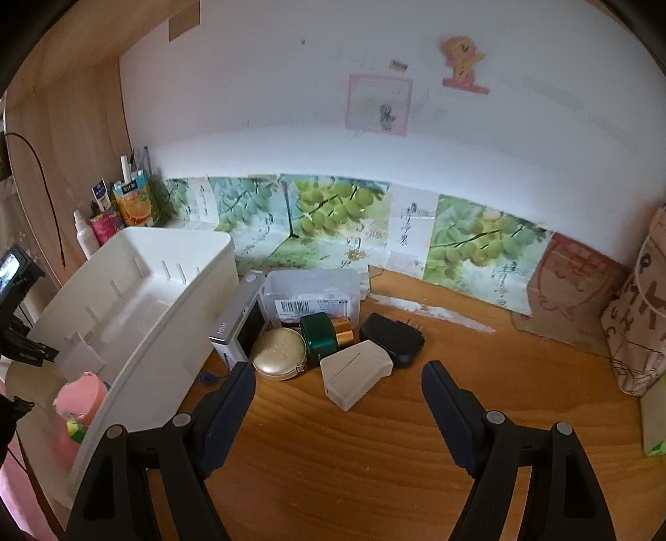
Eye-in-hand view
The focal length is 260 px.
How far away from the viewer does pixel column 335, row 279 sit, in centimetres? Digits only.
24.3
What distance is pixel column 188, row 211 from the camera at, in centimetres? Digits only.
48.2
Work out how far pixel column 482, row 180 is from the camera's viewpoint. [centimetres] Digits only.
25.3
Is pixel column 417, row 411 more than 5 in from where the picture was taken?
yes
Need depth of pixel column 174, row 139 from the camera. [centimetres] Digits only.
38.1
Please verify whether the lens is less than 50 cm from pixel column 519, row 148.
yes
